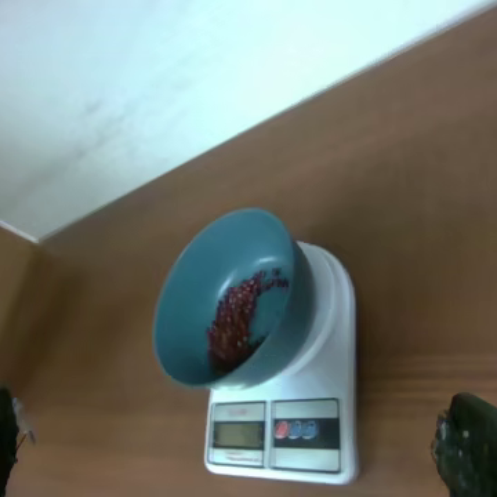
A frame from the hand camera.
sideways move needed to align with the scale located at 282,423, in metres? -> Seen from the wrist camera, the scale located at 282,423 is offset from the fingertips by 0.041m to the right.
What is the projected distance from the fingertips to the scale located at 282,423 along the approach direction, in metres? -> For the fingertips to be even with the scale located at 282,423, the arm must advance 0.217m.
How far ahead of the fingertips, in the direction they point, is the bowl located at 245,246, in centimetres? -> The forward offset of the bowl located at 245,246 from the gripper's fingertips along the gripper's axis is 34.8cm.
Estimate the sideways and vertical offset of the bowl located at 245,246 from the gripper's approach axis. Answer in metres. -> The alignment correction needed for the bowl located at 245,246 in the gripper's own frame is 0.009m to the right and 0.118m down.
